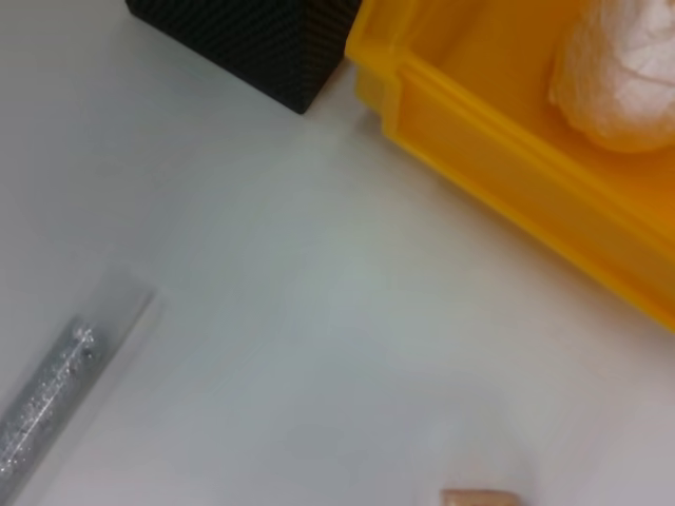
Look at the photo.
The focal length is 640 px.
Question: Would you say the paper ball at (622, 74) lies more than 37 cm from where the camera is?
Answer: No.

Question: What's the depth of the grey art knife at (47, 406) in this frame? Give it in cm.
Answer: Roughly 18.8 cm.

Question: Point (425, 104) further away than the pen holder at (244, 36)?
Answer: No.

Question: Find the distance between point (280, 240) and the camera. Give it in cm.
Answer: Roughly 20.9 cm.

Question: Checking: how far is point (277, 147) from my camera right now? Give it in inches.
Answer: Roughly 8.5 in.

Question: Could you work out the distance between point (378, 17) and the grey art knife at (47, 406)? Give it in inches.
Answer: Roughly 5.6 in.

